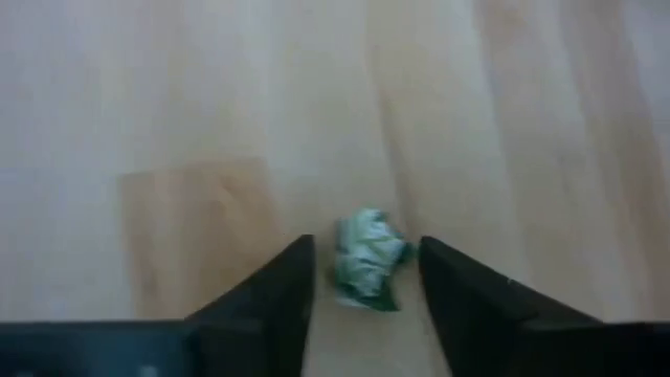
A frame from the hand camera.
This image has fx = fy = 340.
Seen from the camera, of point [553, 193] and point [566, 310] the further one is point [553, 193].
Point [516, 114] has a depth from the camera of 168 mm.
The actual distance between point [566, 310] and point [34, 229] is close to 150 mm.
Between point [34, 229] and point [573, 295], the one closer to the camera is point [34, 229].
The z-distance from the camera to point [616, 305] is 162 mm.
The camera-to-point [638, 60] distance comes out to 196 mm.
